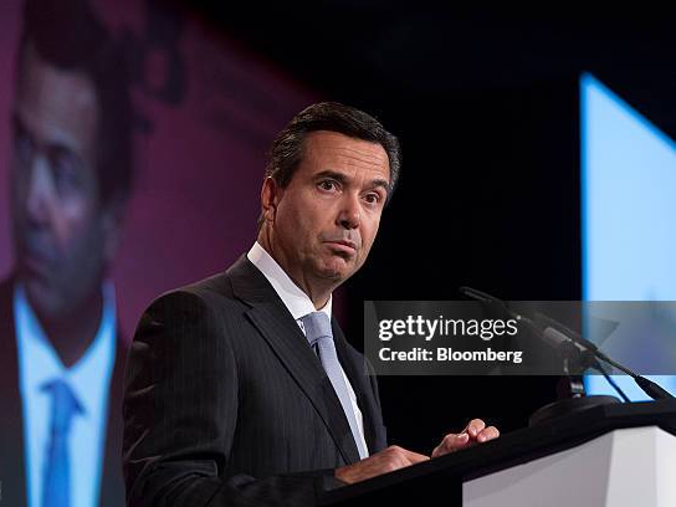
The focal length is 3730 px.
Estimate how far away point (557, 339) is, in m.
4.394
